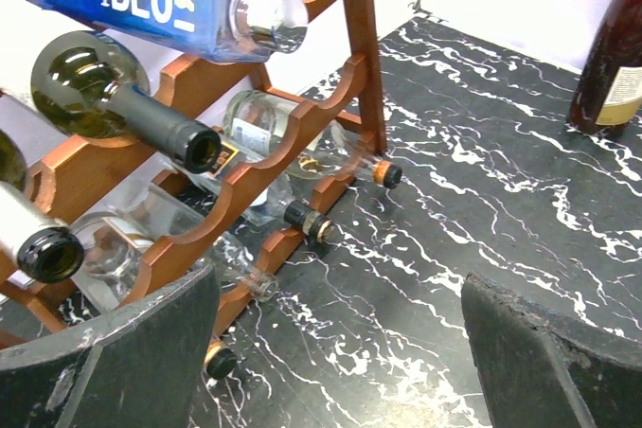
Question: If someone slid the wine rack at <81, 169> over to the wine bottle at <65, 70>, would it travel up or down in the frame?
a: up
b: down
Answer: a

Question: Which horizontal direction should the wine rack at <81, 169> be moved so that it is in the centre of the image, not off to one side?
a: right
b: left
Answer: a

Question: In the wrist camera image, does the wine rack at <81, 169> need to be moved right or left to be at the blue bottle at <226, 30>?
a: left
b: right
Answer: b

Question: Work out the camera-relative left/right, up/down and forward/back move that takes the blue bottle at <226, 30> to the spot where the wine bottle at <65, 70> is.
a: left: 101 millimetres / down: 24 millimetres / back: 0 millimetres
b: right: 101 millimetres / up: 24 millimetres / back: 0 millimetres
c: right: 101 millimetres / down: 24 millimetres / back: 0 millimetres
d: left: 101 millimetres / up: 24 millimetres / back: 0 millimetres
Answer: a

